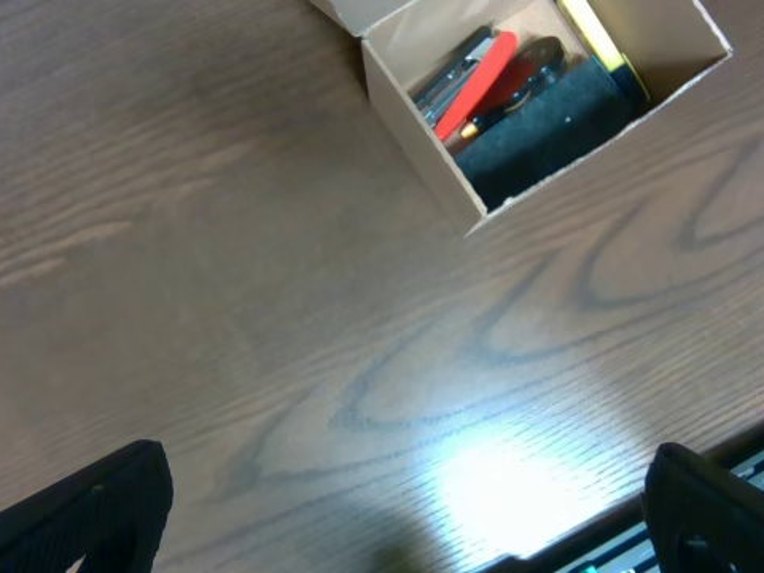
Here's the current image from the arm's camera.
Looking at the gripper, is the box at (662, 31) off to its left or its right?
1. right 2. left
1
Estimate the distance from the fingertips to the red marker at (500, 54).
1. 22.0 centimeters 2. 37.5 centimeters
2
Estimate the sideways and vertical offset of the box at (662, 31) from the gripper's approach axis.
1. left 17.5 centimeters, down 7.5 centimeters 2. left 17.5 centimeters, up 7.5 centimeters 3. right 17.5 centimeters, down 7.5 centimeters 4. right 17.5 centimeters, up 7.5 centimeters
4
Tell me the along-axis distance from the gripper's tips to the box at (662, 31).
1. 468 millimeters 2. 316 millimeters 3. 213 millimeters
2
